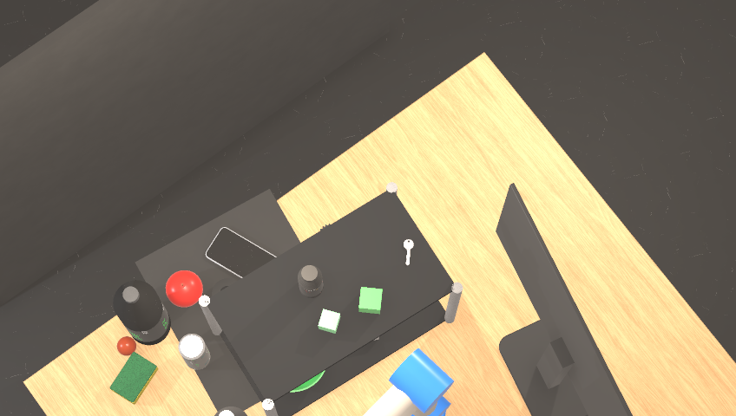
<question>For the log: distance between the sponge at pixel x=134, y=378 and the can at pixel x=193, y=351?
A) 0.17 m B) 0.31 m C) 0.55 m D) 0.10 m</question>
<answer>A</answer>
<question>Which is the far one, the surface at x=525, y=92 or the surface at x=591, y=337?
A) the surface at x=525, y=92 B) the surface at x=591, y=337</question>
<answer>A</answer>
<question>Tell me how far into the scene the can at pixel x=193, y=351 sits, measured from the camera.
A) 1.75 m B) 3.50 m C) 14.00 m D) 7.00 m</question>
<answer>B</answer>
